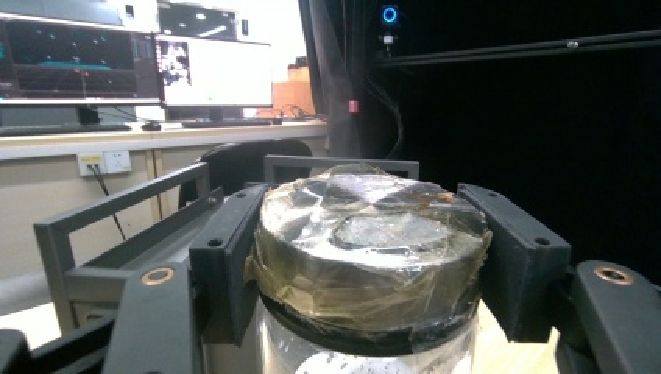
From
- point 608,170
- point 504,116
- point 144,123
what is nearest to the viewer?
point 608,170

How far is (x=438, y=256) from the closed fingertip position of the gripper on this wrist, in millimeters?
43

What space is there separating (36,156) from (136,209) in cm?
38.8

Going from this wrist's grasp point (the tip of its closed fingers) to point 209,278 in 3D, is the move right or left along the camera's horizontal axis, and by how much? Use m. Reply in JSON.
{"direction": "left", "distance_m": 0.036}

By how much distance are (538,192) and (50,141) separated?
177.6 centimetres

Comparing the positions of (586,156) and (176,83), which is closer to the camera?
(586,156)

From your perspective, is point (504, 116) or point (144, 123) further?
point (144, 123)

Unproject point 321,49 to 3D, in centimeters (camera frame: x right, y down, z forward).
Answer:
(-4.1, -65.7, 160.1)

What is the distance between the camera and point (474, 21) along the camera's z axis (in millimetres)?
1292

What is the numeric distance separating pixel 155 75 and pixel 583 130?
5.878 ft

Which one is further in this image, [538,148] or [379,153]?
[379,153]

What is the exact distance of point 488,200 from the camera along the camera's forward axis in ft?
0.309

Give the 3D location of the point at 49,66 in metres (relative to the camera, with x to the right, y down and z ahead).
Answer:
(-1.175, -0.509, 1.405)

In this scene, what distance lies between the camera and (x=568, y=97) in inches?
42.37

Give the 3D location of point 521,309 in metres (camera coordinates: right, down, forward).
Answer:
(0.043, 0.027, 0.075)

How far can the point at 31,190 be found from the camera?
47.78 inches

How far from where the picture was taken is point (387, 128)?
170.8 centimetres

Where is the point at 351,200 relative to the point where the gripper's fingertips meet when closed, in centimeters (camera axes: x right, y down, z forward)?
(-0.4, -0.4, -2.0)

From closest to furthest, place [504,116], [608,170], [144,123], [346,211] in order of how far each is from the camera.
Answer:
[346,211] → [608,170] → [504,116] → [144,123]

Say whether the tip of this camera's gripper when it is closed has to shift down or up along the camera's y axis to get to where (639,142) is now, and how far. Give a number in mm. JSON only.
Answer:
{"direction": "up", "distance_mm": 137}

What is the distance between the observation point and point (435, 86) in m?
1.496

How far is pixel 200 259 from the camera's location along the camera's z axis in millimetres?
73

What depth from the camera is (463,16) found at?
4.356ft

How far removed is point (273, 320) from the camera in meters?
0.081

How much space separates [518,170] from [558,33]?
18.40 inches

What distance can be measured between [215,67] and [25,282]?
4.084ft

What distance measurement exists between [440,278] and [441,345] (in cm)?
1.7
